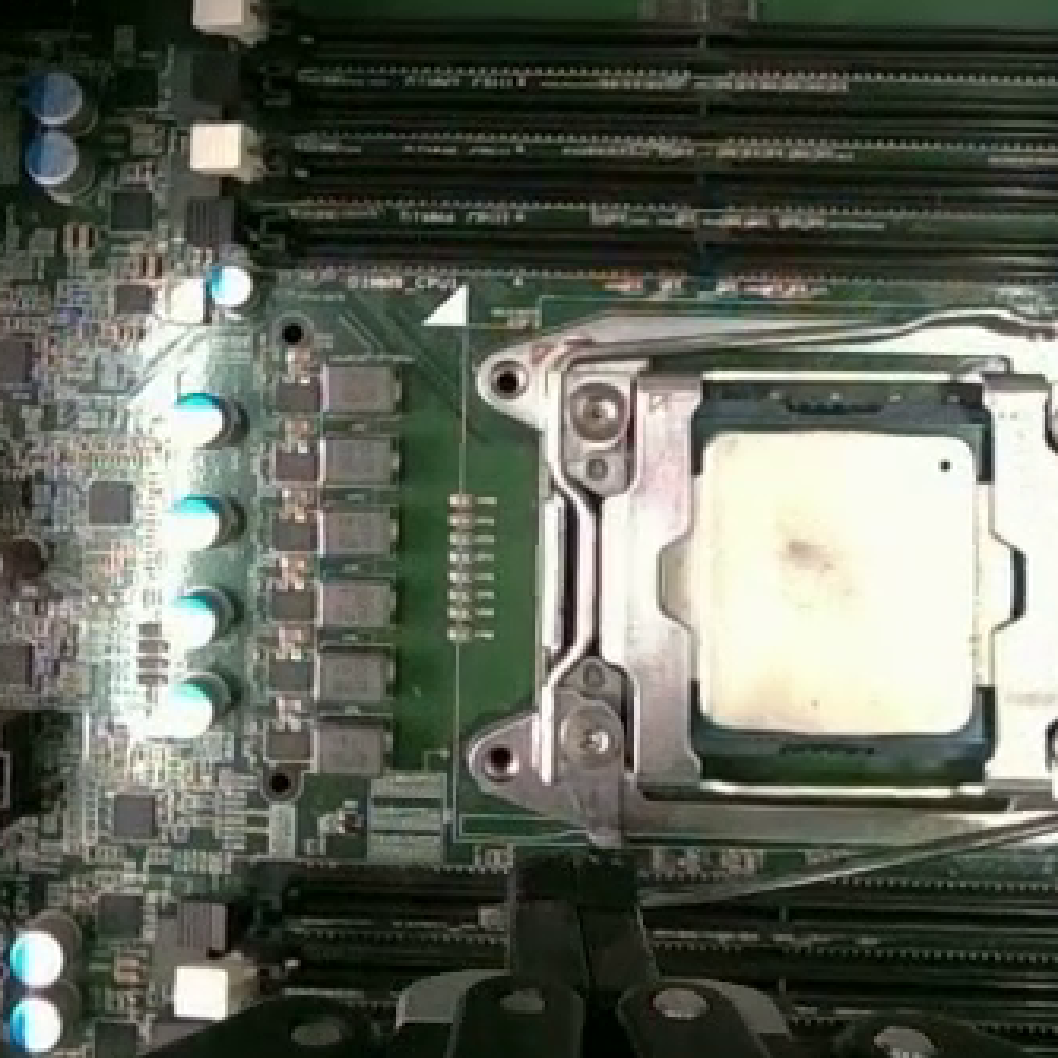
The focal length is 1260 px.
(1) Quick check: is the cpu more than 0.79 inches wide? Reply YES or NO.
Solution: YES
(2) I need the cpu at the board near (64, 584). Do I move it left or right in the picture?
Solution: Left
